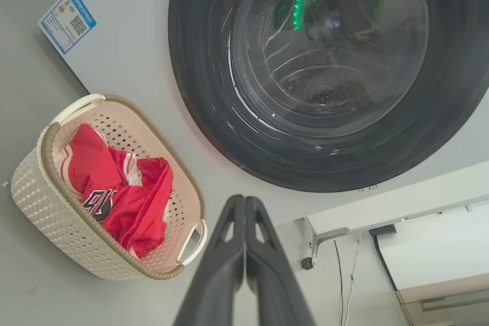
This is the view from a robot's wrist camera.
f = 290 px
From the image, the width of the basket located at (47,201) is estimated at 28cm.
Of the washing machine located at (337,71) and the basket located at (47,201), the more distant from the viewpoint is the washing machine.
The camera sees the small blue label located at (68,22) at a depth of 52cm.
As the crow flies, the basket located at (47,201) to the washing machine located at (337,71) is 48cm.
